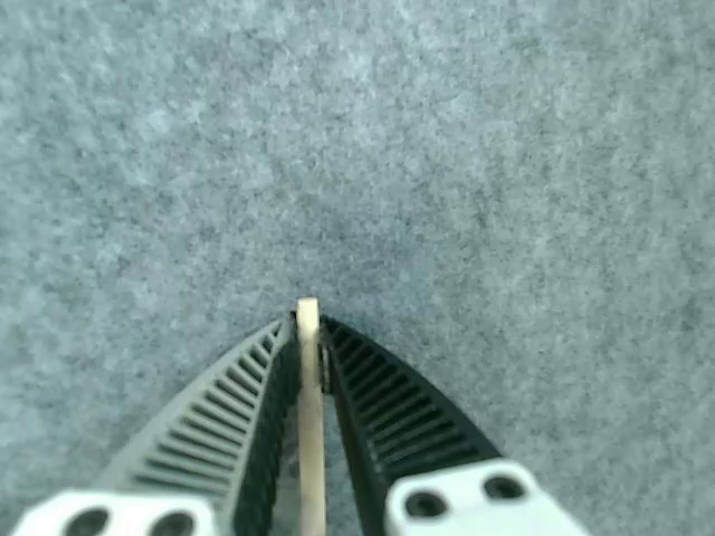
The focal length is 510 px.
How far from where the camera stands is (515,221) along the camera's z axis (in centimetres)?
12.8

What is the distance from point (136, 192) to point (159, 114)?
16 mm

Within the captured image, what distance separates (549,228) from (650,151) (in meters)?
0.038

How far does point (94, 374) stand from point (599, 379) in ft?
0.438

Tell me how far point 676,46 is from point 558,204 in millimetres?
55

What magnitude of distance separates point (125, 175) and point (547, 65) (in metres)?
0.100

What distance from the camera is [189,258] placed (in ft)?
0.341

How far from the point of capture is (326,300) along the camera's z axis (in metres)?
0.115

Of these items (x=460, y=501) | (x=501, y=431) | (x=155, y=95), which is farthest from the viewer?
(x=501, y=431)

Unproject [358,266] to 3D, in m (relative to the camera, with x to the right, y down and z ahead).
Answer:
(0.002, 0.001, 0.116)

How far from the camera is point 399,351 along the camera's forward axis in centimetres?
12.5

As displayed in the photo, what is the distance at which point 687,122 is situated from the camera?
142mm

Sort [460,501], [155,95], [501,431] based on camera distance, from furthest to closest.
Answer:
[501,431] → [155,95] → [460,501]

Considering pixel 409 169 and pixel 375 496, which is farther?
pixel 409 169

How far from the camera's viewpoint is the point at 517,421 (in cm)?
14.5

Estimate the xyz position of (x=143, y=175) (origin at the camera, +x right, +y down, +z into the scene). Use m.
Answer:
(-0.039, -0.017, 0.098)

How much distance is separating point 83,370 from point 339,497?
6.8 cm

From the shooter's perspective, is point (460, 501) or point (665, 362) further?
point (665, 362)

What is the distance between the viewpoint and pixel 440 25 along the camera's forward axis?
0.113 m

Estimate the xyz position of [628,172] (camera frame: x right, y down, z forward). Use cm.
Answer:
(7.6, -2.5, 13.8)

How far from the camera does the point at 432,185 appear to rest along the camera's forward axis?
119 mm

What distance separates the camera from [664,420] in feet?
0.532
